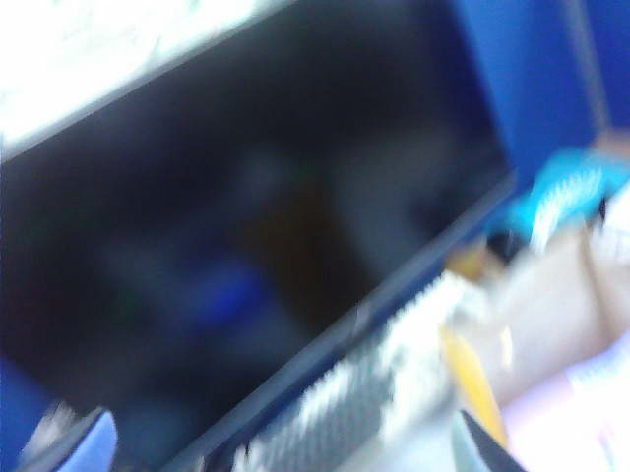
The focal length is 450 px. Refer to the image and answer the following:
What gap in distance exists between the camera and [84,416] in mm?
438

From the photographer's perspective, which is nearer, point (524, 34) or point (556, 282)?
point (556, 282)

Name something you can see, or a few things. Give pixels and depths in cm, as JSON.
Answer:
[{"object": "bag", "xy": [472, 384], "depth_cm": 31.2}]

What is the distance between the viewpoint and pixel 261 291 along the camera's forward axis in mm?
492

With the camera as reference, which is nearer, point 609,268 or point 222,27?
point 609,268

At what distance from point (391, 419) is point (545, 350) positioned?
0.968 ft

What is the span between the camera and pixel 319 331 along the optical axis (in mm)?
545

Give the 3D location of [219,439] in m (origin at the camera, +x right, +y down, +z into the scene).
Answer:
(-0.120, 0.232, 0.516)

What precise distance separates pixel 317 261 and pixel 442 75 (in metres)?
0.263

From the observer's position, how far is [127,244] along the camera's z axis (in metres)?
0.410

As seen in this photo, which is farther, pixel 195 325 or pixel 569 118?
pixel 569 118

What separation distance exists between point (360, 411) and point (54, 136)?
0.489m

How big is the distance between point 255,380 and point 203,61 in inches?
13.63

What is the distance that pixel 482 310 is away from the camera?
0.332m

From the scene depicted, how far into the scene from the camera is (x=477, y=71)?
54.8 centimetres

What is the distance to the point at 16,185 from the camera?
0.355 metres

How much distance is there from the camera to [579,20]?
74.8 cm

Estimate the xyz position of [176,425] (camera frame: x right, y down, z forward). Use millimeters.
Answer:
(-159, 205, 488)
